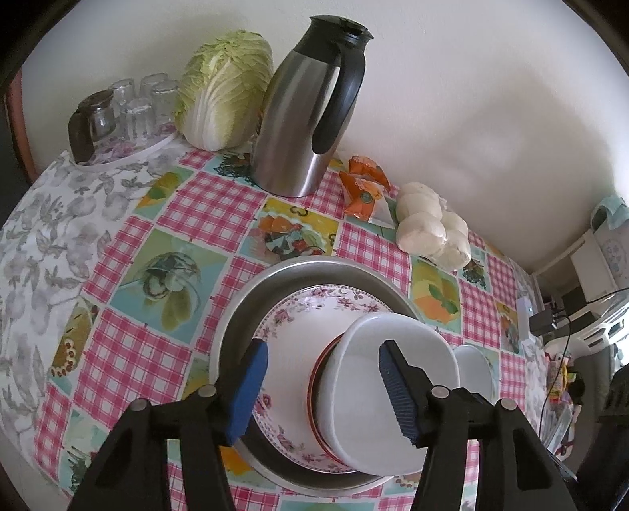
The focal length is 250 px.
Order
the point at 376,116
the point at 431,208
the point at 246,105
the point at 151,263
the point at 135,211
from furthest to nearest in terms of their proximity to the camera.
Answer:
the point at 376,116
the point at 431,208
the point at 246,105
the point at 135,211
the point at 151,263

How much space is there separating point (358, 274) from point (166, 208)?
270 millimetres

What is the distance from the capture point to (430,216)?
13.95 inches

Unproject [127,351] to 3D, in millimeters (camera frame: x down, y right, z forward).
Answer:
(95, -199, 188)

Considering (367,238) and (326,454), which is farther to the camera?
(367,238)

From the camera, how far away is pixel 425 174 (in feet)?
1.62

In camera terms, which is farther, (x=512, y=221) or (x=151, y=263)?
(x=512, y=221)

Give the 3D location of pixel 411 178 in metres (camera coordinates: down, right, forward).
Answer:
(-0.179, 0.220, 0.514)

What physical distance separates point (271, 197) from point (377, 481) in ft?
1.26

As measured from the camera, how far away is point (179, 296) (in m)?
0.24

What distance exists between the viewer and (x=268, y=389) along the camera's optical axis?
0.18 metres

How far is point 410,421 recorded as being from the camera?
64 millimetres

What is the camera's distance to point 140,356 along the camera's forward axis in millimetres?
192

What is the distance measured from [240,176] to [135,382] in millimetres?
328

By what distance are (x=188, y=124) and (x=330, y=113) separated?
0.24 metres

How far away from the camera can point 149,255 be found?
253mm

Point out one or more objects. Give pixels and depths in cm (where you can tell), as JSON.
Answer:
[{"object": "metal pan", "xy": [253, 301], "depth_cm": 20.6}, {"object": "white bowl", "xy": [365, 373]}, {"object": "cabbage", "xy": [225, 89], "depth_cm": 26.6}, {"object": "red-rimmed dish", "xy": [315, 380]}, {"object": "floral plate", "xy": [293, 313], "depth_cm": 22.6}, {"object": "steel jug", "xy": [305, 117], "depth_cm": 27.5}]

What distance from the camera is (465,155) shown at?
0.43 m
